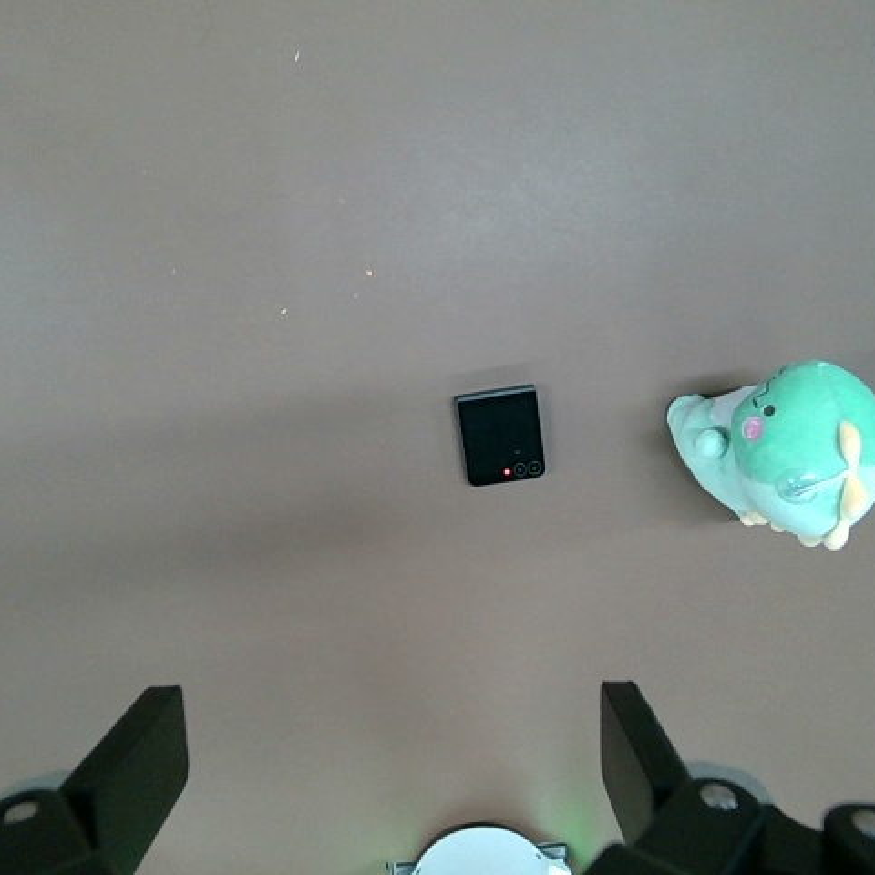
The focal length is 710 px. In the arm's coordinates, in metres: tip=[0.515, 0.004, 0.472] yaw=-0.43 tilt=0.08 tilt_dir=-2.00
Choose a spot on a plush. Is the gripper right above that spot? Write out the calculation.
Plush: pixel (793, 451)
Going straight down, the gripper lands at: (422, 401)
Gap right in the picture ≈ 0.252 m
Gap up in the picture ≈ -0.012 m
Picture right, in the arm's axes = (cos(yaw), sin(yaw)) = (cos(-0.43), sin(-0.43)) = (0.909, -0.417)
Picture up, in the arm's axes = (-sin(yaw), cos(yaw)) = (0.417, 0.909)
Move = gap right × picture right + gap up × picture up = 0.252 × (0.909, -0.417) + (-0.012) × (0.417, 0.909) = (0.224, -0.116) m
New position = tip + move = (0.515, 0.004) + (0.224, -0.116) = (0.739, -0.112) m
Length of the move = √(0.224² + (-0.116)²) = 0.252 m
Lined up (within 0.02 m)? 0.252 ≥ 0.02, so no
